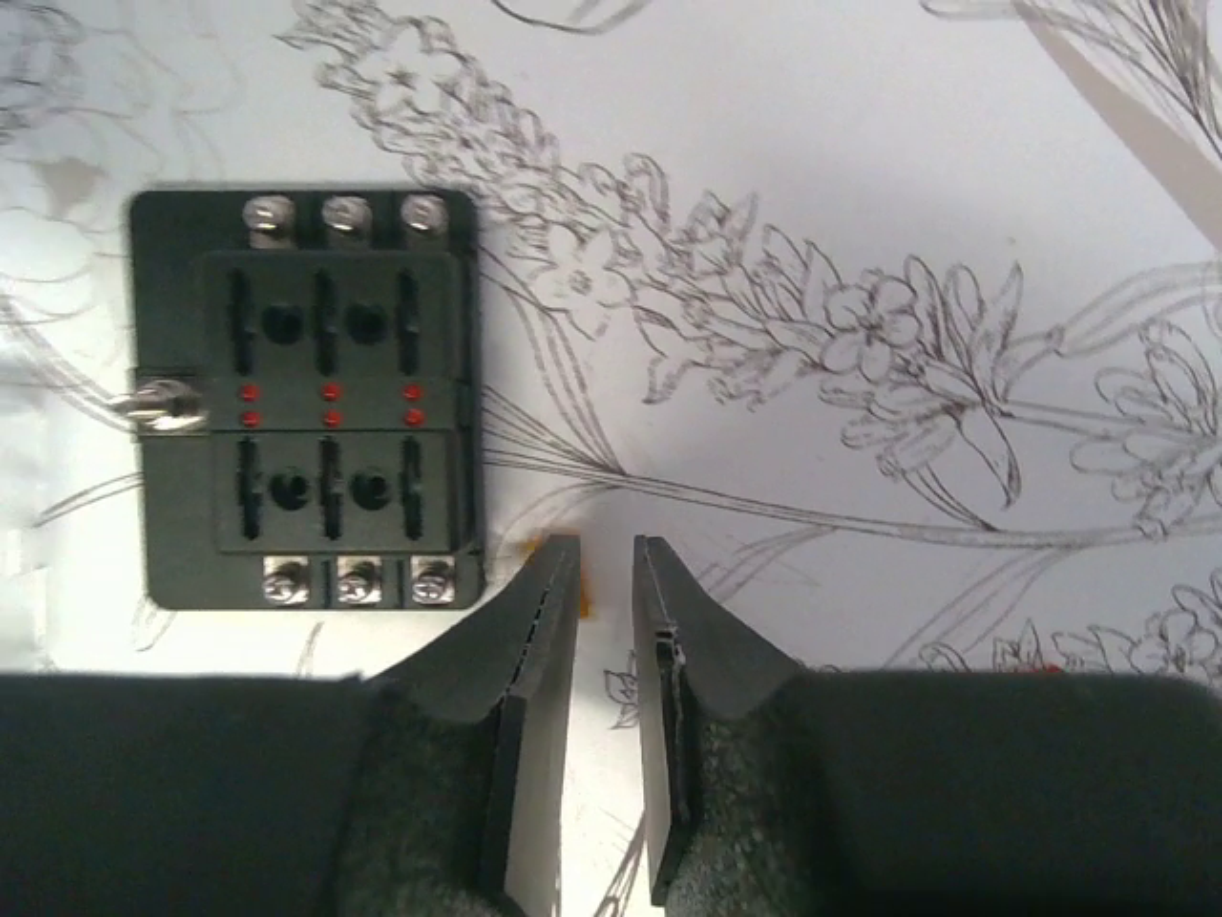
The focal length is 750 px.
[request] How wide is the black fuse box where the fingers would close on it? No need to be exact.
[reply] Roughly 0.07 metres.
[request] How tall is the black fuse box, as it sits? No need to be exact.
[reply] Its top is 0.02 metres up.
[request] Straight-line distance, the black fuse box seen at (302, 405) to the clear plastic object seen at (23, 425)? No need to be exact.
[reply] It comes to 0.07 metres.
